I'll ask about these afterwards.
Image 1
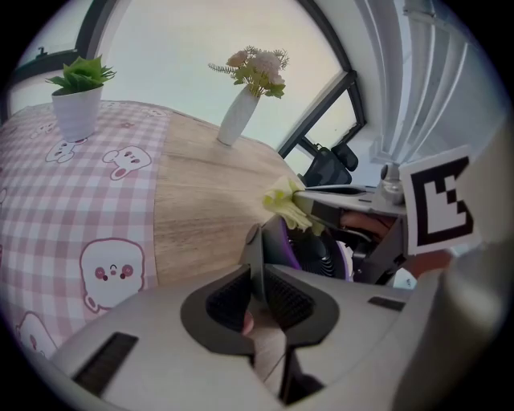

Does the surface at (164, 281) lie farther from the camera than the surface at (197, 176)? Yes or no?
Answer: no
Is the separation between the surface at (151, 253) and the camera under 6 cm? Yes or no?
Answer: no
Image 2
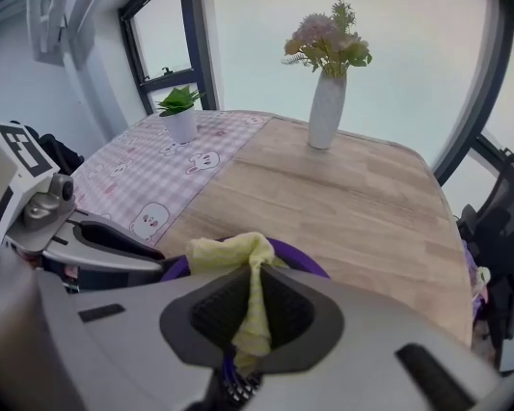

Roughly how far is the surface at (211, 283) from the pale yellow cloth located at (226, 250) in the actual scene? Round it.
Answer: 4 cm
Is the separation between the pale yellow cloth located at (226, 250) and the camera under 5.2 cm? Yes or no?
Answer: no
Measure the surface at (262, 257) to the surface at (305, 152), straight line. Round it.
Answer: 31 cm
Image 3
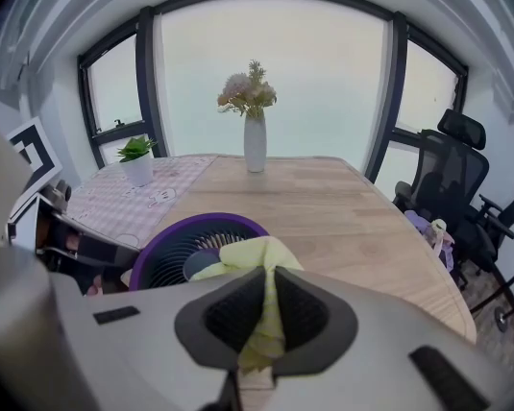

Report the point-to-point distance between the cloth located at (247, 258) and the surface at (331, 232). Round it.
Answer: 20 cm
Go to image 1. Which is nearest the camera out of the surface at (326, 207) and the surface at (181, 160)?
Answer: the surface at (326, 207)
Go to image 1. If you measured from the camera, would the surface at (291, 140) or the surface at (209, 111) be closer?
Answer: the surface at (209, 111)
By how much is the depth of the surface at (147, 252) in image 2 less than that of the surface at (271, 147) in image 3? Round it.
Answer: 86 cm
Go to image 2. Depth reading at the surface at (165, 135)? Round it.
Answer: 45 cm
